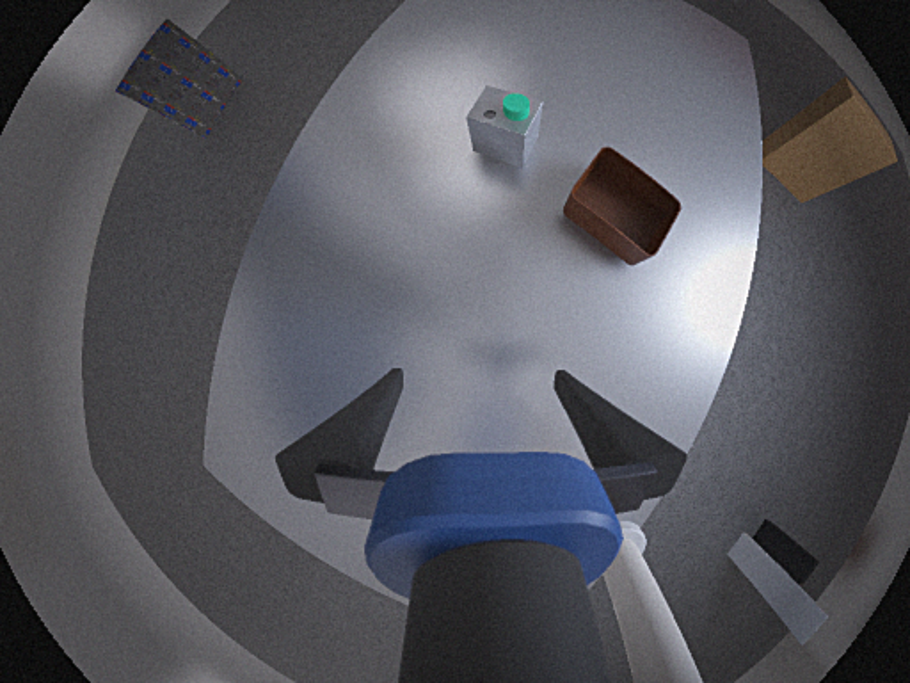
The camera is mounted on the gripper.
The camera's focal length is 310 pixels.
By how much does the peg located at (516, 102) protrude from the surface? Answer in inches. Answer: 0.7 in
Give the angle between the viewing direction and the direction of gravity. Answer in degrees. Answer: 9 degrees
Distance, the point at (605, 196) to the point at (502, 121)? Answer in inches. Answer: 6.1 in
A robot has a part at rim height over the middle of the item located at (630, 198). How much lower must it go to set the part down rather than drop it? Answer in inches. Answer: 2.0 in
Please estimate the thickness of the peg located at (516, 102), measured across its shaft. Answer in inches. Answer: 1.1 in
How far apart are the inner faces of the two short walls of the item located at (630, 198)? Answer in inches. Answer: 4.3 in
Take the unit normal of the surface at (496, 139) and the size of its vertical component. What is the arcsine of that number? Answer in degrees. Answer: 0 degrees
